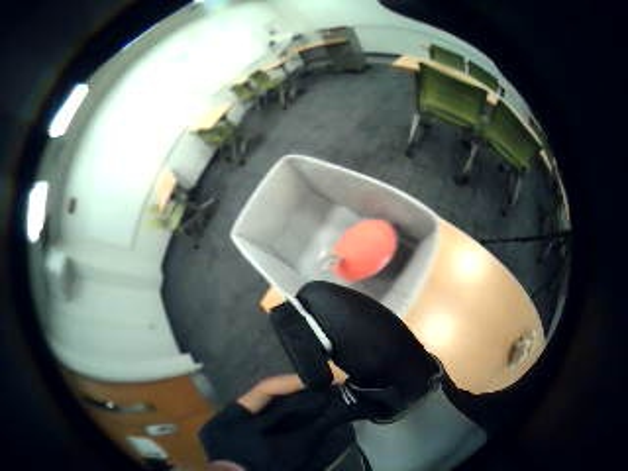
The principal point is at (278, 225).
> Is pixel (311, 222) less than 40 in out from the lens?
yep
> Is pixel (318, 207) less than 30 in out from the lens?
yep
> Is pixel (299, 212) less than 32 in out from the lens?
yep
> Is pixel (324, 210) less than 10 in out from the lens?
nope
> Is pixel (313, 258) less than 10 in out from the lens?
nope
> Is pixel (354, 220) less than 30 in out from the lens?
yep
